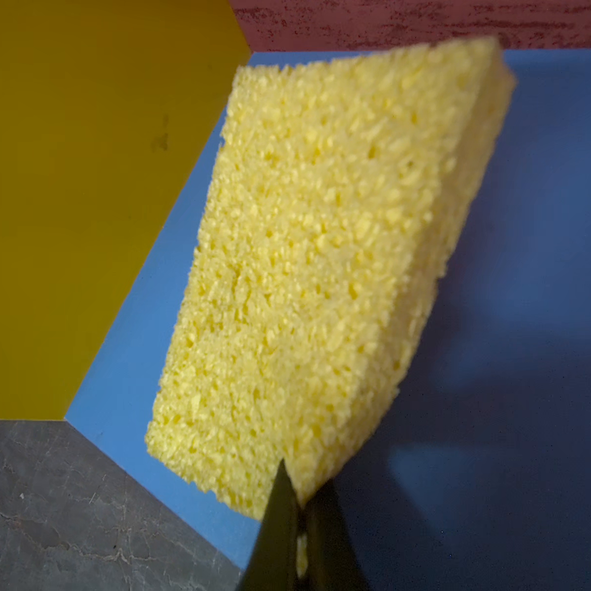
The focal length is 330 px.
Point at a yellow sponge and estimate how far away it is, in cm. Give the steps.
Pixel: (320, 256)
Edge pixels: (226, 504), (385, 53)
Size in the image = √((385 - 226)² + (504 - 53)²) = 478 px
Actual size ≈ 11.7 cm
Distance from the camera = focal length × actual size / size in the image = 330 × 11.7 / 478 = 8.1 cm
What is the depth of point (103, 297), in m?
0.150
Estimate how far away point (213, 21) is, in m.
0.160
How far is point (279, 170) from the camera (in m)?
0.090
